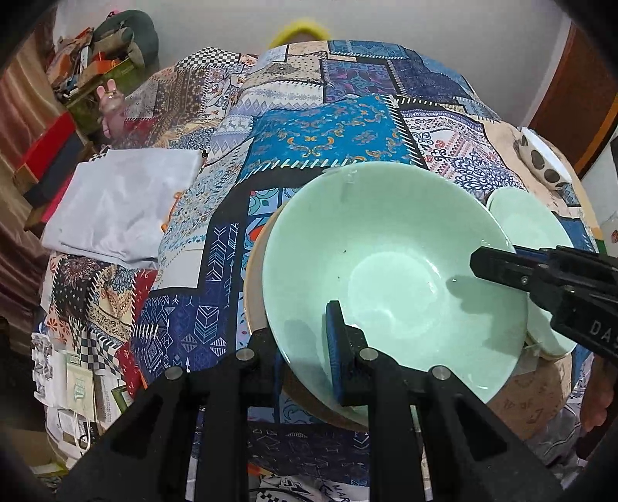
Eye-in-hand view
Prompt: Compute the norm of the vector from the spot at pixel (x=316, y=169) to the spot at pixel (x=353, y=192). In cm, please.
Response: about 10.2 centimeters

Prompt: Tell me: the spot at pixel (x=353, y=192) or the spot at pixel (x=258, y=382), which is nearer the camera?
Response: the spot at pixel (x=258, y=382)

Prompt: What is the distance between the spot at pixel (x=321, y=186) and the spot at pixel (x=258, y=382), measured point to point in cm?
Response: about 10.2 centimeters

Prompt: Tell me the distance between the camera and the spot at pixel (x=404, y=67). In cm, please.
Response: about 51.7 centimeters

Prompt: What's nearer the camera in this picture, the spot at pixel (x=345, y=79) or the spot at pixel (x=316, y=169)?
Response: the spot at pixel (x=316, y=169)

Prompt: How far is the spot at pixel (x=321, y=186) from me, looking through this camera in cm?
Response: about 12.9 centimeters

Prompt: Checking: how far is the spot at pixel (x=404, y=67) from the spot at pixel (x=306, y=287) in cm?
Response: about 74.8 centimeters

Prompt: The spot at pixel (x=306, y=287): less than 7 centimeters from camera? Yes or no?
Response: no

